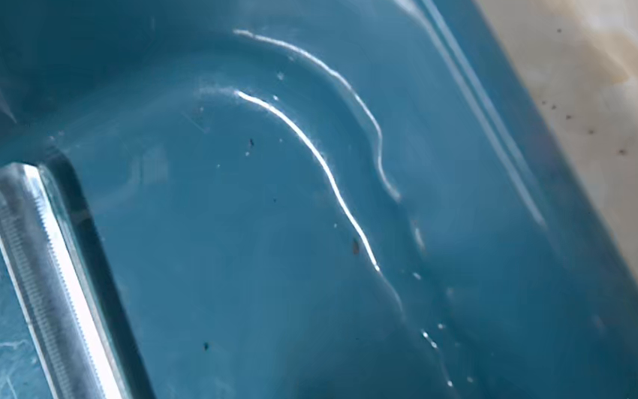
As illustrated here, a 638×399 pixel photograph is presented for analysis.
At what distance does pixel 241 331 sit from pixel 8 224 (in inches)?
2.41

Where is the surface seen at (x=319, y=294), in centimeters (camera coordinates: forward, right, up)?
(12.2, 0.0, -2.2)

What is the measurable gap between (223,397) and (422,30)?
0.09 metres

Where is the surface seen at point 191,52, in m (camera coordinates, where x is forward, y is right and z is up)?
(0.118, -0.030, 0.032)

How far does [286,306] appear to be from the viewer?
121 millimetres

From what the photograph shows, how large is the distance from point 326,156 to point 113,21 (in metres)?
0.06

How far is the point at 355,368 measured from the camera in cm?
12.1

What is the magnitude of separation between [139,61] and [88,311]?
5.6cm

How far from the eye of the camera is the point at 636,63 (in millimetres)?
139

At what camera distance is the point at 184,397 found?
0.384ft

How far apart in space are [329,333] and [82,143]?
0.07 m

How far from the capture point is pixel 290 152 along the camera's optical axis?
124 mm

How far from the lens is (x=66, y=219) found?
0.12 m

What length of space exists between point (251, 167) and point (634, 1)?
109mm

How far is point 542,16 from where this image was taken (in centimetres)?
13.9

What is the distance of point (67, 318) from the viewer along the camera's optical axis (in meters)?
0.12

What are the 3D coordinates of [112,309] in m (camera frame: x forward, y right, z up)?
(0.117, -0.050, -0.025)

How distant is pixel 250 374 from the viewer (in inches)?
4.68
